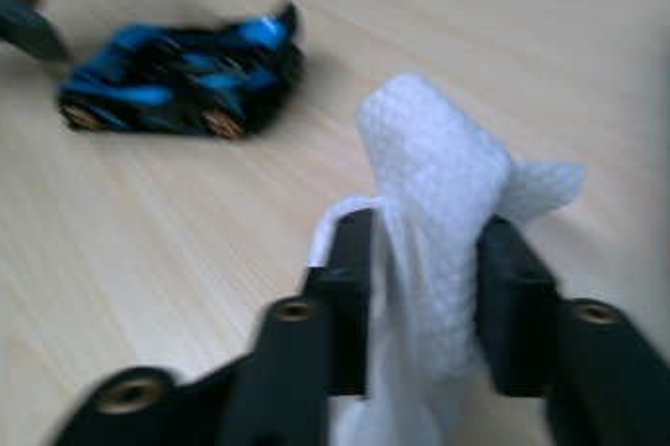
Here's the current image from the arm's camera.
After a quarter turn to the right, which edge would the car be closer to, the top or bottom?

Top.

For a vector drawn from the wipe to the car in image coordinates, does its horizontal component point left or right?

Left.

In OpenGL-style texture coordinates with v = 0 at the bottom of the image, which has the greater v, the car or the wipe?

The car.

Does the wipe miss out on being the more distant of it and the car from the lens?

Yes.

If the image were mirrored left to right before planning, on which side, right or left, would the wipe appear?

Left.

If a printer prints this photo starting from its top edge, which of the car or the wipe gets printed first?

The car.

